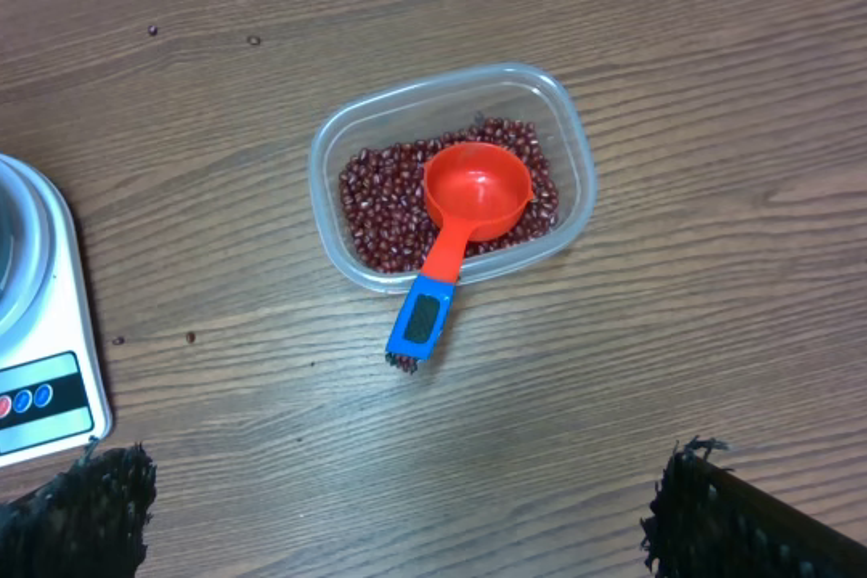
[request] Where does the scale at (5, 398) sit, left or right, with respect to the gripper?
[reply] left
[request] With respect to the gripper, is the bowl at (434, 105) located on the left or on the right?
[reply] right
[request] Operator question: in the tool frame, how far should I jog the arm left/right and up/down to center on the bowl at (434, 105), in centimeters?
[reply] 1.3 centimeters to the right, then 4.0 centimeters up
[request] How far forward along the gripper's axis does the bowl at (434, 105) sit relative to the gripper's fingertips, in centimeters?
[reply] 26.4 centimeters
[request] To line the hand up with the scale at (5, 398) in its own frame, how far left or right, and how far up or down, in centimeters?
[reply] 27.1 centimeters to the left, then 14.0 centimeters down
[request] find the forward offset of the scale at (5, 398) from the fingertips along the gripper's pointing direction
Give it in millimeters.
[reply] 208 millimeters
